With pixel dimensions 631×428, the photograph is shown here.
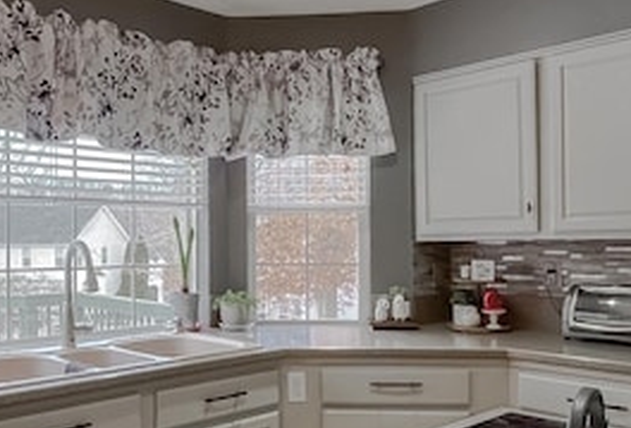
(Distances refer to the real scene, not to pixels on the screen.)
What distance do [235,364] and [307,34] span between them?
169 centimetres

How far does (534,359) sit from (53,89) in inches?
80.5

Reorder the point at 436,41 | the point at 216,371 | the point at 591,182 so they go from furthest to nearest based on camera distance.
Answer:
the point at 436,41, the point at 591,182, the point at 216,371

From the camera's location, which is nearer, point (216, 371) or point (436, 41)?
point (216, 371)

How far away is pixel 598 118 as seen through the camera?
8.72 feet

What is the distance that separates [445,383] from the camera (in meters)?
2.51

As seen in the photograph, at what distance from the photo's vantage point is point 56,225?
264cm

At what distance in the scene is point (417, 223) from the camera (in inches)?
123

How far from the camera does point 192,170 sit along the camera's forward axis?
3157 millimetres

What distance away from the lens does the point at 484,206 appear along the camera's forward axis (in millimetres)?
2919

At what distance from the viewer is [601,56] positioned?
2666 millimetres

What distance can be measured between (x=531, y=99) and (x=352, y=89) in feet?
2.58

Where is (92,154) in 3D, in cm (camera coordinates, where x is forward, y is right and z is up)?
(277, -97, 25)

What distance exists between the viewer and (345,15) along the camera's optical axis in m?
3.26

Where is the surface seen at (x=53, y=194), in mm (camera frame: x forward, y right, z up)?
(2634, -1092, 77)

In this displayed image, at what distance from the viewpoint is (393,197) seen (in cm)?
320

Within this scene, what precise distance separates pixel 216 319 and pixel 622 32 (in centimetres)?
204

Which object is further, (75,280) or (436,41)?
(436,41)

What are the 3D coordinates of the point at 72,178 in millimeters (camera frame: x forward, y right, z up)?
(2703, -1035, 149)

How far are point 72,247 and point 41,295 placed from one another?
0.88ft

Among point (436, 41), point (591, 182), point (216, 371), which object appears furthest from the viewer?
point (436, 41)

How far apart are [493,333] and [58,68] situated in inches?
82.3
